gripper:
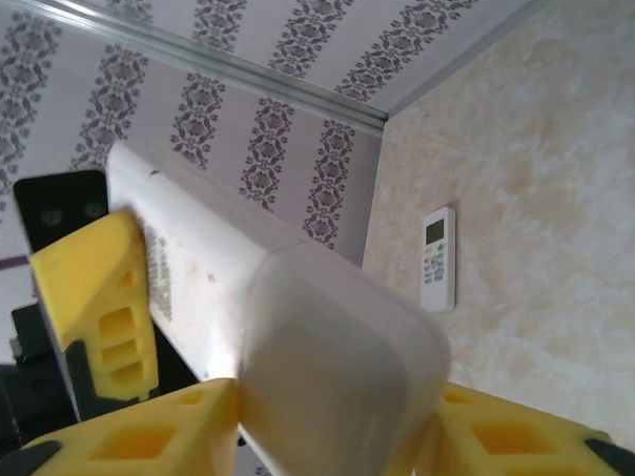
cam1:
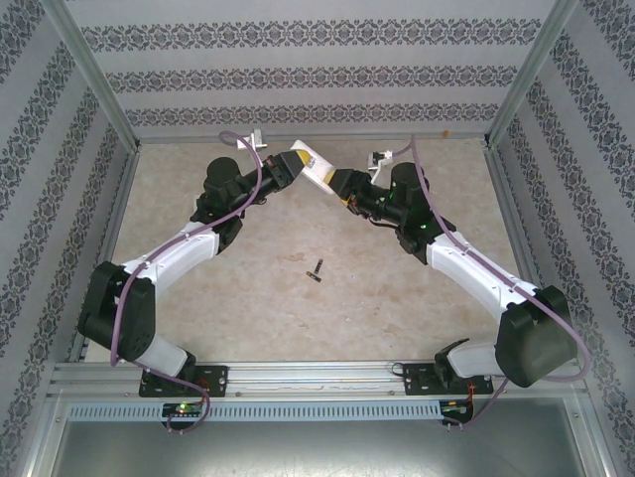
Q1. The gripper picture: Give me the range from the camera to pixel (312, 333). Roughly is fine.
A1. About 73 millimetres

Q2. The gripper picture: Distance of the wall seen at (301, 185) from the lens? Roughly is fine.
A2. About 797 millimetres

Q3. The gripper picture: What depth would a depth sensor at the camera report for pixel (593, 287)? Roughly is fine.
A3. About 329 millimetres

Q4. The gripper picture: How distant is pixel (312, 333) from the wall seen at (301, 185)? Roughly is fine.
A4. About 735 millimetres

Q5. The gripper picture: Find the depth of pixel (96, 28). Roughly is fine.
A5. About 695 millimetres

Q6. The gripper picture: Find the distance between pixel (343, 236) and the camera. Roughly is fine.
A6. About 812 millimetres

